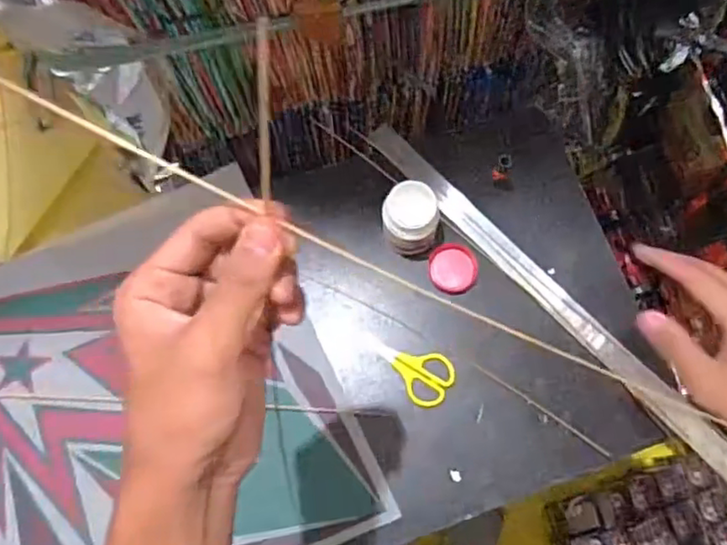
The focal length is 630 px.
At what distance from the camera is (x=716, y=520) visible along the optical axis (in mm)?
1152

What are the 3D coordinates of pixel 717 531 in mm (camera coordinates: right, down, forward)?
(647, 469, 1144)

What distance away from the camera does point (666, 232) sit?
84.9cm

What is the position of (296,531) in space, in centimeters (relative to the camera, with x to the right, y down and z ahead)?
(-6.0, 24.2, 62.5)

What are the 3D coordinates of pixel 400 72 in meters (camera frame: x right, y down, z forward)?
(0.046, -0.249, 0.763)

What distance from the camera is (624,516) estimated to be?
1.177 metres

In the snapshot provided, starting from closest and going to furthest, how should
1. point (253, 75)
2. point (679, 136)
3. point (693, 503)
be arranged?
point (253, 75) → point (679, 136) → point (693, 503)

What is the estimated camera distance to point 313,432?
650mm

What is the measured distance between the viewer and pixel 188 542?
0.296 metres

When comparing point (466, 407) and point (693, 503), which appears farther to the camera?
point (693, 503)

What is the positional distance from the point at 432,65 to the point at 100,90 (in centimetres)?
37.7

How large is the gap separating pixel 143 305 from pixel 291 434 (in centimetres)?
37.7

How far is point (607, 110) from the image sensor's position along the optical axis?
1.086 metres

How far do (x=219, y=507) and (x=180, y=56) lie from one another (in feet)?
1.580

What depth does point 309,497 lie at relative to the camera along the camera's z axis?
0.635m

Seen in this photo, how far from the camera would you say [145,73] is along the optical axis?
2.122ft

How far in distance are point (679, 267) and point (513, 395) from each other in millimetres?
252

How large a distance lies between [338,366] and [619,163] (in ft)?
2.107

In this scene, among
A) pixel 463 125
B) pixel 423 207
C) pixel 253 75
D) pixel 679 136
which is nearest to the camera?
pixel 423 207

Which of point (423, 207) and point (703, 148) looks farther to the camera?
point (703, 148)

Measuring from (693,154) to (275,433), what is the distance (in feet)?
1.971

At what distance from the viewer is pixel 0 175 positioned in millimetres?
1475
